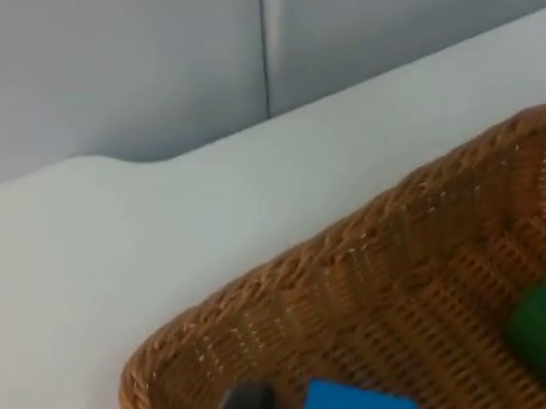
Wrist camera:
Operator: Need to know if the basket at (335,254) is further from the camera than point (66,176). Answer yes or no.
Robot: no
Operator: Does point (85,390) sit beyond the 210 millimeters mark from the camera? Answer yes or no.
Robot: yes
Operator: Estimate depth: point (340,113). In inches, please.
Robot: 21.2 inches
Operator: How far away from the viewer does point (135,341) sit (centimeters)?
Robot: 46.2 centimeters
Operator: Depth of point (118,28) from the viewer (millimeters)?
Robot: 461 millimeters
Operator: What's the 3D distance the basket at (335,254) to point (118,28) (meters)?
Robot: 0.172 meters
